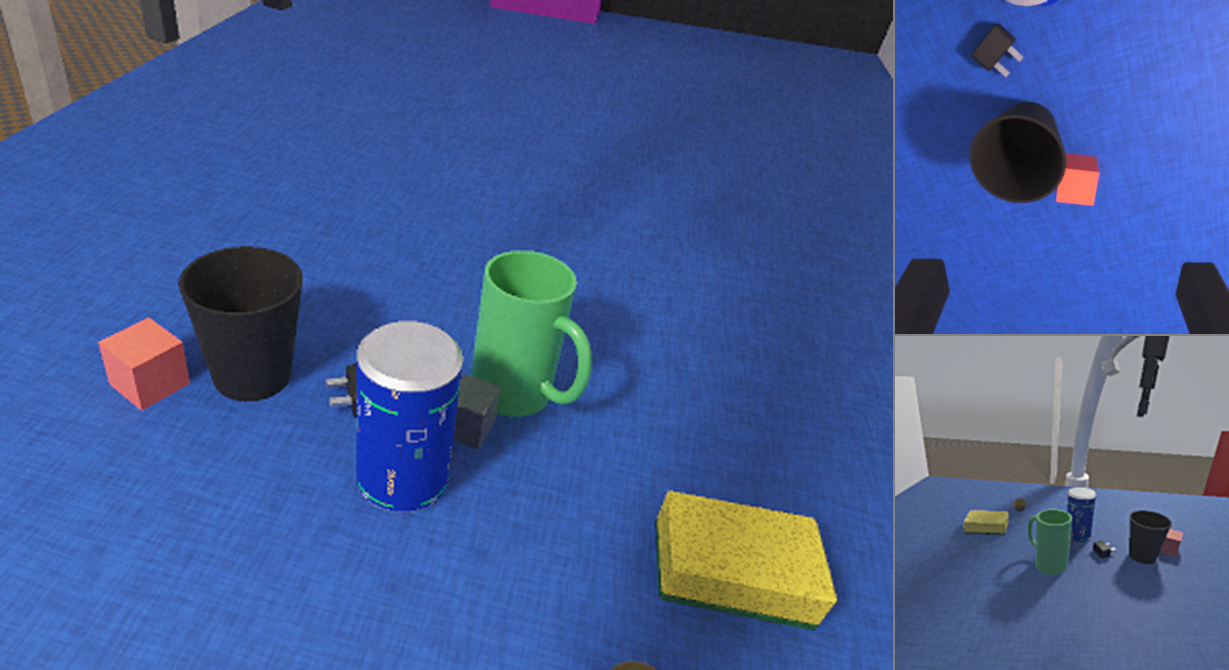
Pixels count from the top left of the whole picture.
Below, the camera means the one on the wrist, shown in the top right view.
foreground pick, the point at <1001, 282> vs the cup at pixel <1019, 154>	The cup at pixel <1019, 154>.
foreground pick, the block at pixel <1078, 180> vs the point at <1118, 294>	The block at pixel <1078, 180>.
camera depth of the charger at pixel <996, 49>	333 mm.
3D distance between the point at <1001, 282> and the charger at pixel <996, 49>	334 mm.
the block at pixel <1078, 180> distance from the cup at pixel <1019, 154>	77 mm.
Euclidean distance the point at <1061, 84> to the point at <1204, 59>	155 mm.
